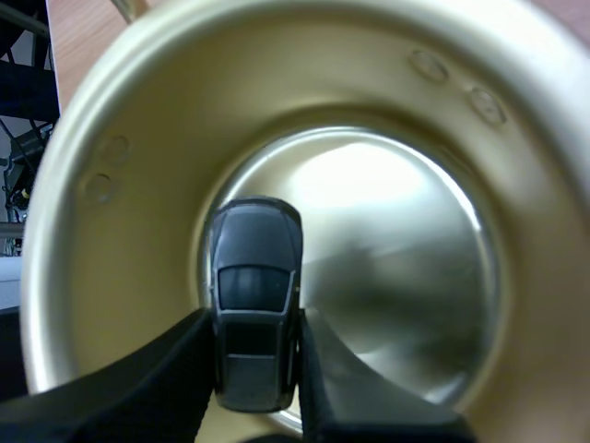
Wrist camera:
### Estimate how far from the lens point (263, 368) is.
approximately 10.4 centimetres

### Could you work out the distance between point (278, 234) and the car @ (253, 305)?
approximately 2.1 centimetres

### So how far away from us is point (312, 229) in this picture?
approximately 13.4 centimetres

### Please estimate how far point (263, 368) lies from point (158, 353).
approximately 3.4 centimetres

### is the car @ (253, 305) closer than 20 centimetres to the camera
yes

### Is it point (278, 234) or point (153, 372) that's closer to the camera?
point (153, 372)

